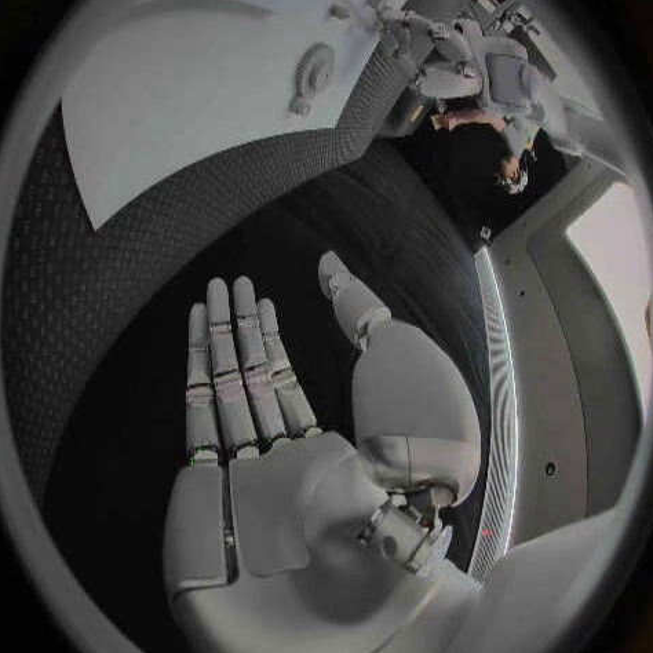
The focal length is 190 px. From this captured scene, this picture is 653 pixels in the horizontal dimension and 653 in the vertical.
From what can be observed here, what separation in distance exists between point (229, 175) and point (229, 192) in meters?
0.02

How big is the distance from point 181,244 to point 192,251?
0.03m

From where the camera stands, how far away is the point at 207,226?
200mm

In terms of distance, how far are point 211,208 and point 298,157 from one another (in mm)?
186

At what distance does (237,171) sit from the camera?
0.18 m

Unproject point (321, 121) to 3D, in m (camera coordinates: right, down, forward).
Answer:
(-0.007, -0.286, 0.250)

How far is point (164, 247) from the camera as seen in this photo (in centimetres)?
14.8

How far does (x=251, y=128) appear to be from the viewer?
0.15 meters

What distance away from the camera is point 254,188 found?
24.0 cm

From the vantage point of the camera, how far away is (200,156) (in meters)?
0.12

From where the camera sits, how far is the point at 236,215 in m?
0.25

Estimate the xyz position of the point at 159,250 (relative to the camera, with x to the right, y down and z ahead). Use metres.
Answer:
(-0.177, -0.066, 0.143)

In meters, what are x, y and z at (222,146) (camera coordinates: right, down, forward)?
(-0.104, -0.146, 0.137)

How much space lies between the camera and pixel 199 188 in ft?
0.48

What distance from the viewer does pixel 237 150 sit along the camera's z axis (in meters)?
0.16
